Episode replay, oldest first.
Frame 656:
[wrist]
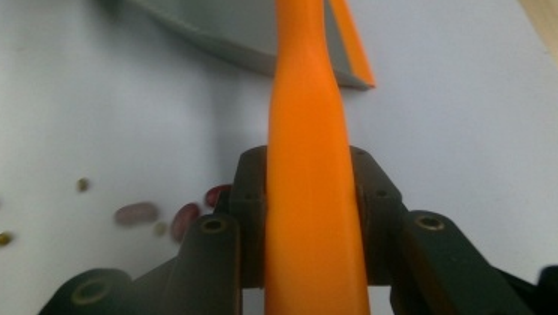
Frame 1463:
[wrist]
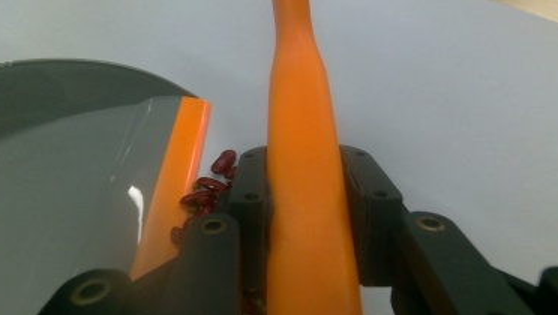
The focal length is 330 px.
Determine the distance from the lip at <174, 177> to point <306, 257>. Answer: distance from the lip at <174, 177> to point <306, 257> is roughly 10.1 cm
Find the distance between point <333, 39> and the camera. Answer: The estimated depth of point <333, 39> from the camera is 23.8 cm.
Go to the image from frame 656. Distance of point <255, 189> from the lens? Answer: Point <255, 189> appears at a camera distance of 8.2 cm.
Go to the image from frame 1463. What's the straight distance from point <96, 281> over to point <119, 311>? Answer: Straight-line distance, point <96, 281> to point <119, 311>: 0.9 cm.
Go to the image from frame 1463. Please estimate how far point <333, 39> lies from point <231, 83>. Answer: The estimated distance from point <231, 83> to point <333, 39> is 8.6 cm.
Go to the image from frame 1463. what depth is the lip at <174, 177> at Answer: Relative to the camera, the lip at <174, 177> sits at a depth of 16.1 cm.
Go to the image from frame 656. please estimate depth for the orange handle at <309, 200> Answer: From the lens, the orange handle at <309, 200> is about 7.8 cm away.
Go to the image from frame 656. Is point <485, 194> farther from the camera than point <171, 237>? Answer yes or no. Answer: Yes
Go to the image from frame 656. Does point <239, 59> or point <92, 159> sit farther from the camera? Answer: Between point <239, 59> and point <92, 159>, the object deeper in the scene is point <239, 59>.
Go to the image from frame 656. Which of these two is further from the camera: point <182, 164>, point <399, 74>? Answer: Of point <182, 164> and point <399, 74>, the camera is farther from point <399, 74>.
